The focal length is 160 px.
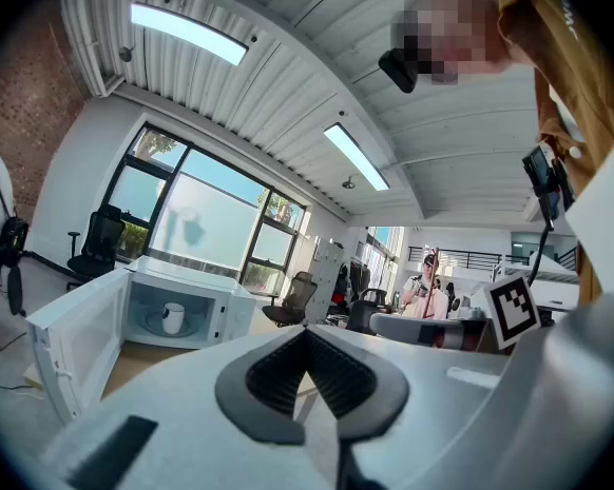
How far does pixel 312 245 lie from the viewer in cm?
304.4

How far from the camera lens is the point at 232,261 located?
8.828ft

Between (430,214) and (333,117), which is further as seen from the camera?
(430,214)

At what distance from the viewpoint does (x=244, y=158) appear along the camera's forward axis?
242.6cm

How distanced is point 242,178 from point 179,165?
1.103 meters

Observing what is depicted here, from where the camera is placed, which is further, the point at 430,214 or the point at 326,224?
the point at 326,224

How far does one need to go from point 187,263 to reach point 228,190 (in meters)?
1.457

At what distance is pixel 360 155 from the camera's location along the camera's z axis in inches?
62.55

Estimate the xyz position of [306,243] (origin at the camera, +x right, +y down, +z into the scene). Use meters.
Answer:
(-0.009, -0.022, 3.165)

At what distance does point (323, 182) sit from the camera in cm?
306.5

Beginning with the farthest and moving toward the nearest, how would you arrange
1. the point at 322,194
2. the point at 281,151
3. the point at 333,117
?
the point at 322,194 → the point at 281,151 → the point at 333,117

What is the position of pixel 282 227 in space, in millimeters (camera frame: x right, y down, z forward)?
(-511, -374, 3251)

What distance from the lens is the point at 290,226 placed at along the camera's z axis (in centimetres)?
340.0

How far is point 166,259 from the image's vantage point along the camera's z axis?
6.483ft

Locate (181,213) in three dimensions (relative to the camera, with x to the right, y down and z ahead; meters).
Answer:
(-1.980, -0.526, 2.108)

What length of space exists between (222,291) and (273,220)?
275.0 centimetres

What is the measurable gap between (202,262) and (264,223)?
134.5cm

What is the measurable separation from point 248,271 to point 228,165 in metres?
1.983

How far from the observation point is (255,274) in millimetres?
2965

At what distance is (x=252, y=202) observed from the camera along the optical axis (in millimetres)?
2879

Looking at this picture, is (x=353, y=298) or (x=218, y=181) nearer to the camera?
(x=218, y=181)

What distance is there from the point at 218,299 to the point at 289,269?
110.62 inches

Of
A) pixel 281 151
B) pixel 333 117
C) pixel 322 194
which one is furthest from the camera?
pixel 322 194
